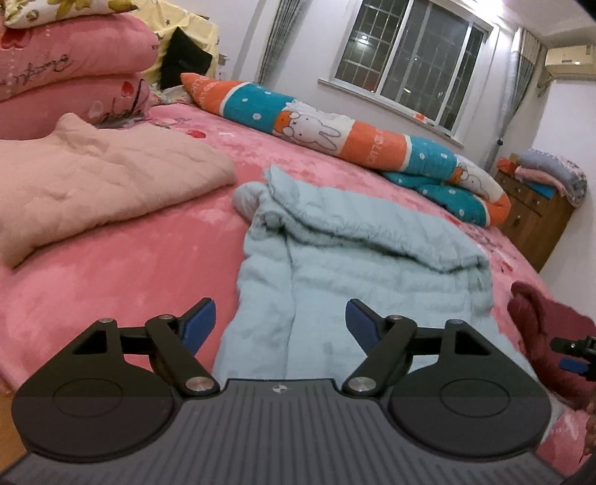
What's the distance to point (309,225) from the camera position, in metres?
0.362
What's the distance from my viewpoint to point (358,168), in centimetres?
90.8
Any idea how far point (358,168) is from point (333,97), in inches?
64.1
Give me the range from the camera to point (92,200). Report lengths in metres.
0.264
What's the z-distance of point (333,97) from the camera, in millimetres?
2186
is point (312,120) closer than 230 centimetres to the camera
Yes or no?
yes
